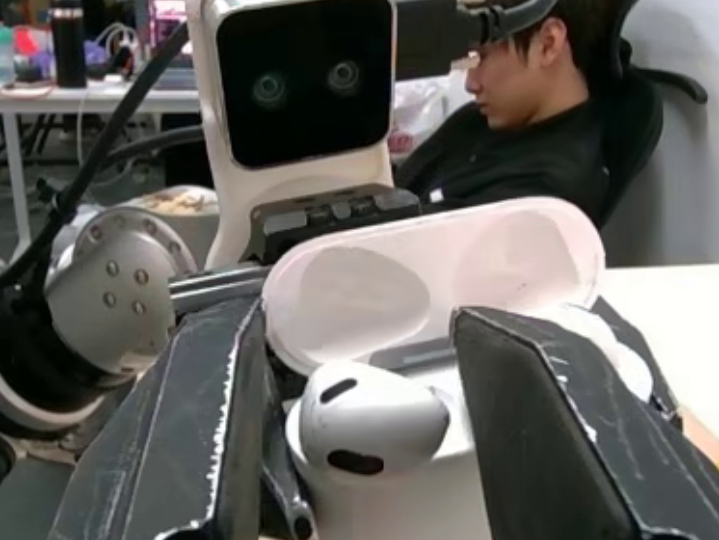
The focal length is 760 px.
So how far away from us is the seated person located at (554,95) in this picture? Maybe 44 inches.
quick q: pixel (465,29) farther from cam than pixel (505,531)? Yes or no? yes
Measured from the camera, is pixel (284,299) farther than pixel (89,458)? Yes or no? yes
